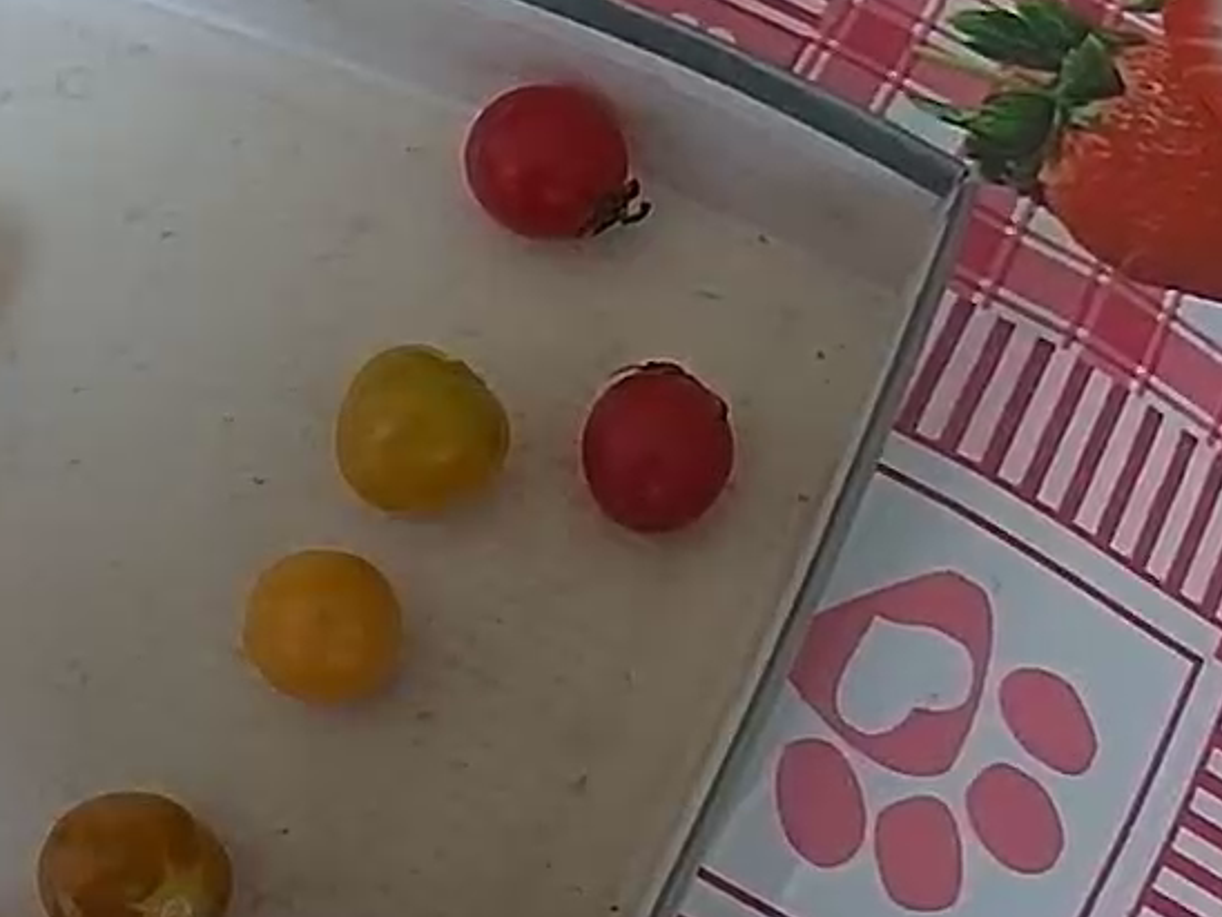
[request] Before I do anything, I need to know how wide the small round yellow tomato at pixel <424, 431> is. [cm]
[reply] 2.1 centimetres.
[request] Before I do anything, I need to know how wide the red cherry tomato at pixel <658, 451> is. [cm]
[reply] 1.9 centimetres.
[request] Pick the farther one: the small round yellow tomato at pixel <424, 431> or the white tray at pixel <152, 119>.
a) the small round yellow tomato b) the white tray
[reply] b) the white tray
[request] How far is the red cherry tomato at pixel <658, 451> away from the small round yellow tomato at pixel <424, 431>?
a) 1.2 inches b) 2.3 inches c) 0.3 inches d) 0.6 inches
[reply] a) 1.2 inches
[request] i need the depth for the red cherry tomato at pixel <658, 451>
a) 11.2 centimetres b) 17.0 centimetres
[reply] b) 17.0 centimetres
